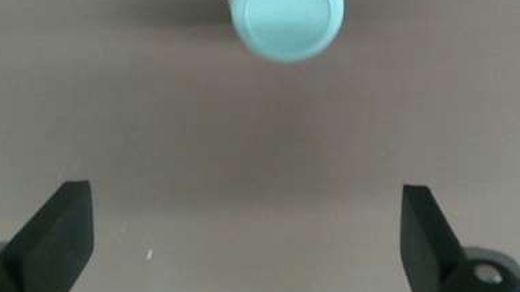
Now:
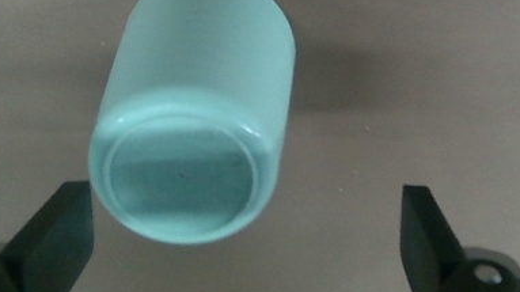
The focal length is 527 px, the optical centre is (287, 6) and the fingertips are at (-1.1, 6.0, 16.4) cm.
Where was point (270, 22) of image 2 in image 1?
out of view
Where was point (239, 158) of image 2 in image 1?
out of view
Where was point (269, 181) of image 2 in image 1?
[339, 15]
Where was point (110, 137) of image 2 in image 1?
out of view
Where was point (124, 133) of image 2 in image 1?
out of view
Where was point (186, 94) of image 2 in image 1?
out of view
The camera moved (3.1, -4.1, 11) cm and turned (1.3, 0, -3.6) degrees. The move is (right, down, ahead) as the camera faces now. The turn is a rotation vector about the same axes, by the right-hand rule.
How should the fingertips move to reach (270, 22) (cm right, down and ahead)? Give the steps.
Same point in image 1: out of view, so can't triangulate
Estimated depth ≈ 20.9 cm
Right of the camera = (x - centre x) × depth / focal length = (270 - 287) × 20.9 / 527 = -0.7 cm
Down from the camera = (y - centre y) × depth / focal length = (22 - 6) × 20.9 / 527 = 0.6 cm
From the fingertips = (right, down, depth) - fingertips = (-0.7, 0.6, 20.9) - (-1.1, 6.0, 16.4) = (0.4, -5.4, 4.5) cm
If I closed now, would that point be between the fingertips? no
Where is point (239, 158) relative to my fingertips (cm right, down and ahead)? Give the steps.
Same point in image 1: out of view, so can't triangulate
Estimated depth ≈ 15.1 cm
Right of the camera = (x - centre x) × depth / focal length = (239 - 287) × 15.1 / 527 = -1.4 cm
Down from the camera = (y - centre y) × depth / focal length = (158 - 6) × 15.1 / 527 = 4.4 cm
From the fingertips = (right, down, depth) - fingertips = (-1.4, 4.4, 15.1) - (-1.1, 6.0, 16.4) = (-0.3, -1.6, -1.3) cm
If I closed now, would that point be between the fingertips? maybe
